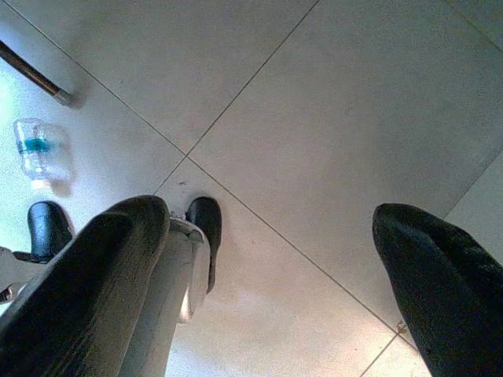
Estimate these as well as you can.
[request] Tell me the width of the bottle in the real world. Roughly is fine. Tell me briefly.
[reply] About 80 millimeters, judging by the image.
[request] How long is the bottle at its longest point? Roughly is fine. Tell me briefly.
[reply] Estimated 133 millimeters.
[request] The bottle — depth? Roughly is fine. Tell me briefly.
[reply] Roughly 606 millimeters.
